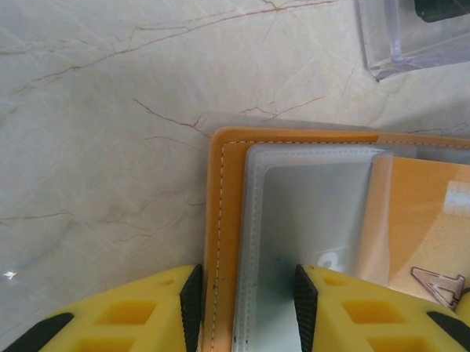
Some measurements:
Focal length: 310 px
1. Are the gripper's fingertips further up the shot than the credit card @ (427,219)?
No.
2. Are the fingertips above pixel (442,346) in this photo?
Yes.
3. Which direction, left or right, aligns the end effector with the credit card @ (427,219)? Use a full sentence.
The credit card @ (427,219) lies to the gripper's right.
